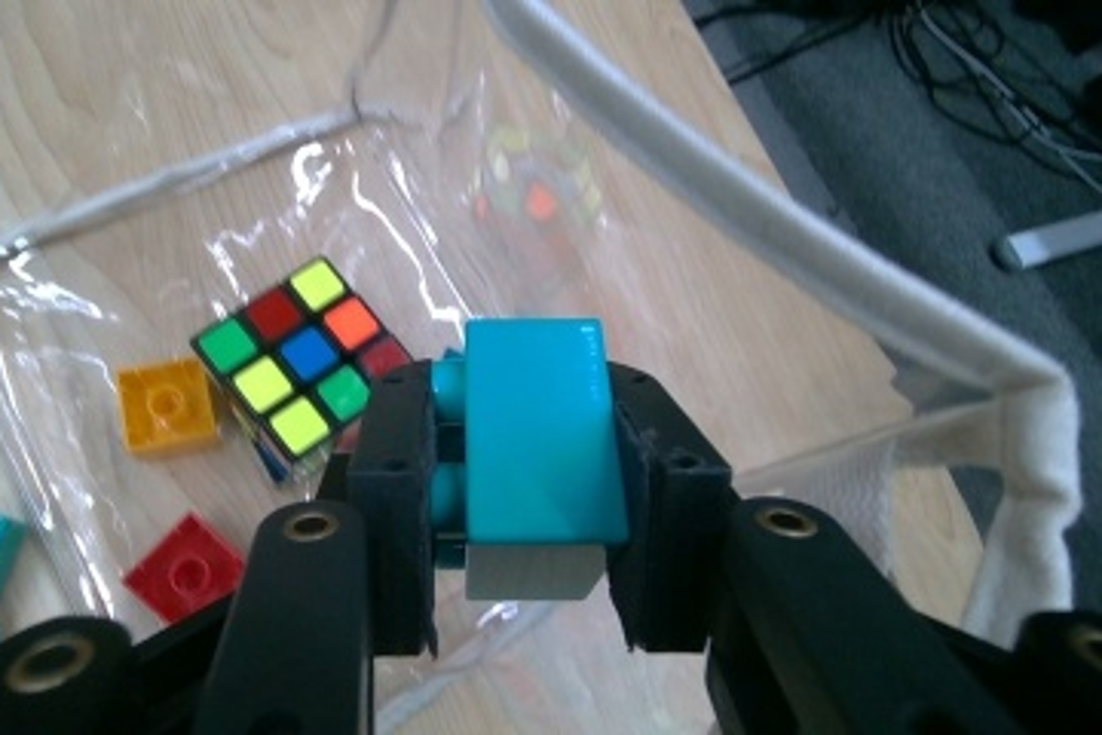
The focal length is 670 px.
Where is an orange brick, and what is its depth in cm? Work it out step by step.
Location: (166, 408)
Opposite edges: (160, 362), (175, 453)
Span in pixels = sqrt((175 - 160)**2 + (453 - 362)**2) = 92 px
Physical span ~ 3.4 cm
Distance from the camera = focal length * physical span / span in pixels = 670 * 3.4 / 92 = 24.8 cm
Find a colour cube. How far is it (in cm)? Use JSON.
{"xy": [295, 365], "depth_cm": 22.3}
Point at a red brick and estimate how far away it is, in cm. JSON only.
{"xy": [185, 565], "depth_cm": 23.1}
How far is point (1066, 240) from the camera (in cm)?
131.8
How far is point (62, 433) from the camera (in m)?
0.255
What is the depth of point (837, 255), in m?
0.092
